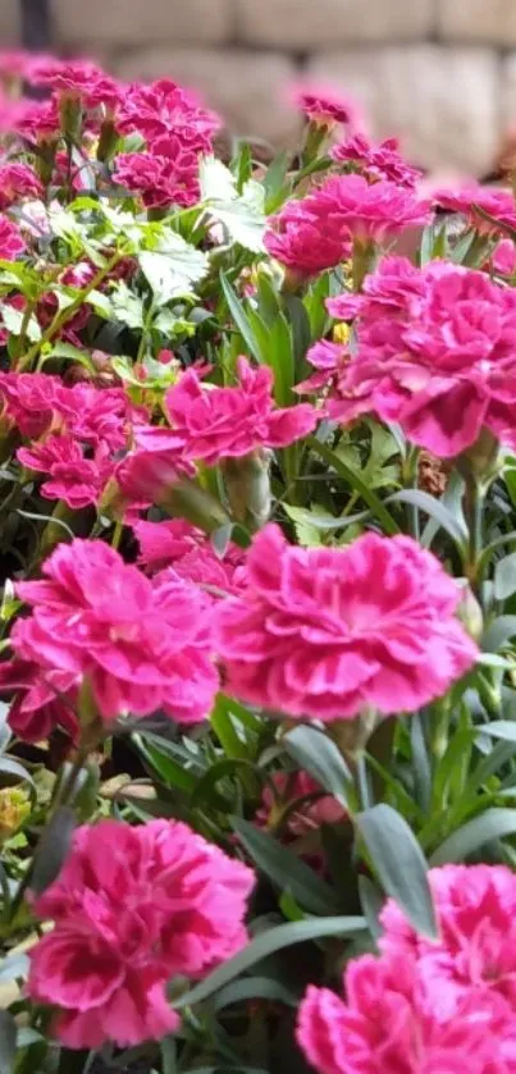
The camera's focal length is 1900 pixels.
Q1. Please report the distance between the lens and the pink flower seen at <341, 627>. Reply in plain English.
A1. Along the camera's viewing axis, the pink flower seen at <341, 627> is 12.2 inches out.

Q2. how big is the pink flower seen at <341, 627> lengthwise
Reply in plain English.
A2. The estimated length of the pink flower seen at <341, 627> is 1.6 inches.

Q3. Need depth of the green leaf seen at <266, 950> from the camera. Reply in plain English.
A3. The green leaf seen at <266, 950> lies at roughly 13.4 inches from the camera.

